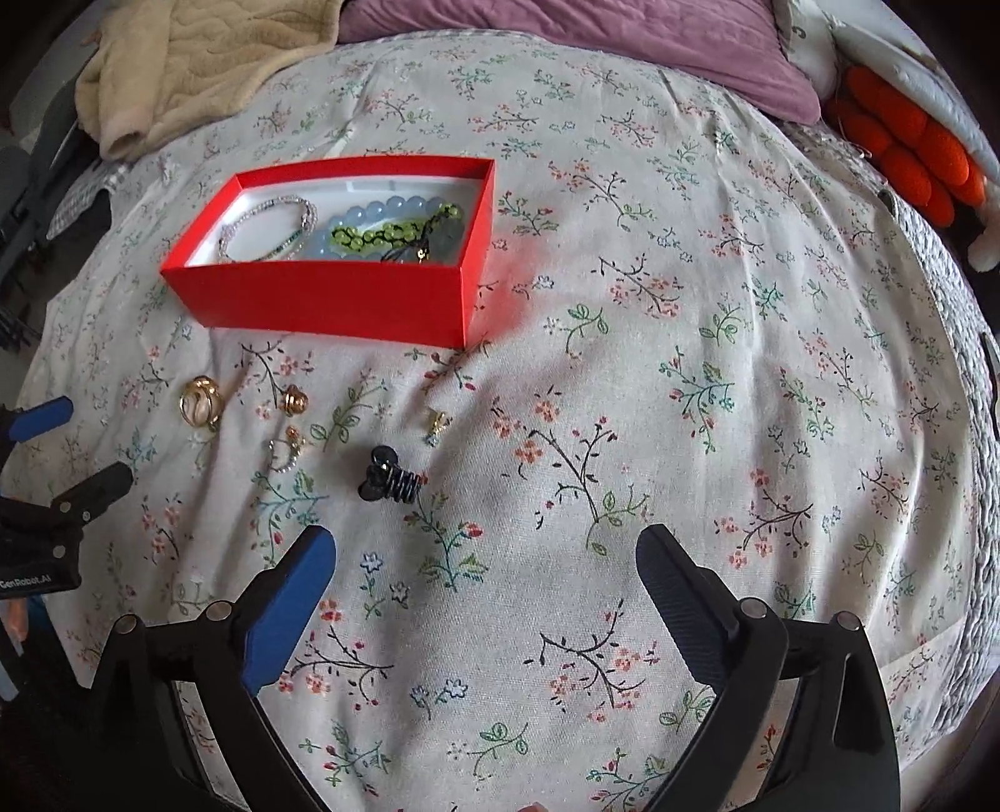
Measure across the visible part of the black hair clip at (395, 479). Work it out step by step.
Physical span ≈ 2.5 cm
Edge pixels: (366, 469), (420, 489)
Span in pixels = √((420 - 366)² + (489 - 469)²) = 58 px
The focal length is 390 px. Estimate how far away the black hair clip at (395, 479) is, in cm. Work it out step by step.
Depth = focal length · physical span / span in pixels = 390 · 2.5 / 58 = 16.8 cm
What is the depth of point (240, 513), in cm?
15.6
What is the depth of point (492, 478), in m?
0.162
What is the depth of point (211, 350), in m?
0.191
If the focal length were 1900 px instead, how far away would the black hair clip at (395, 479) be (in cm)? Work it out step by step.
Depth = focal length · physical span / span in pixels = 1900 · 2.5 / 58 = 81.9 cm
